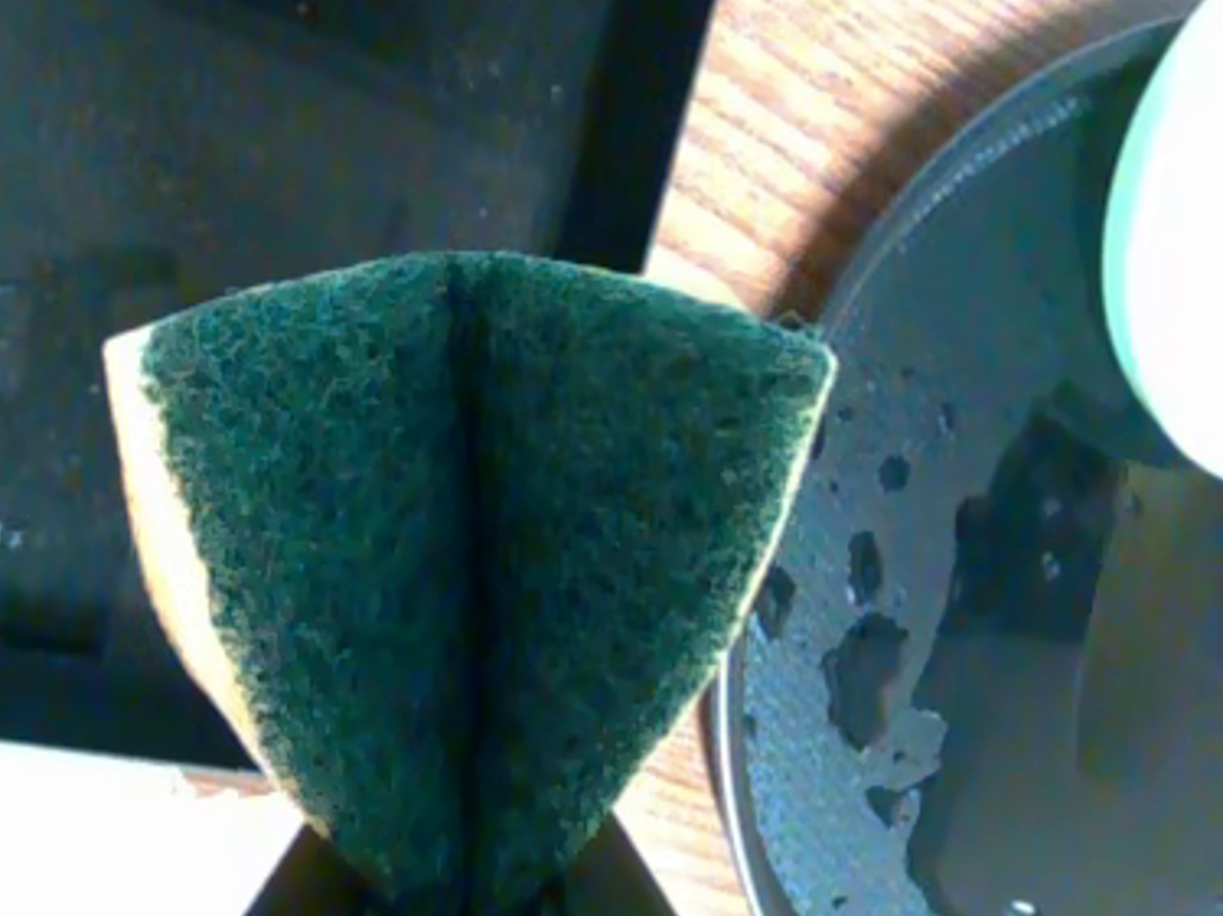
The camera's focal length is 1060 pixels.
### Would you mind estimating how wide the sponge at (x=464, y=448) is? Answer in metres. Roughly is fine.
My estimate is 0.04 m.

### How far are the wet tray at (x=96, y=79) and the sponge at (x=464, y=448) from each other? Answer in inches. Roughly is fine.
Around 7 in, point to point.

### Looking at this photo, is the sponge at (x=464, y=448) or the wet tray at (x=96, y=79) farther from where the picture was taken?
The wet tray is more distant.

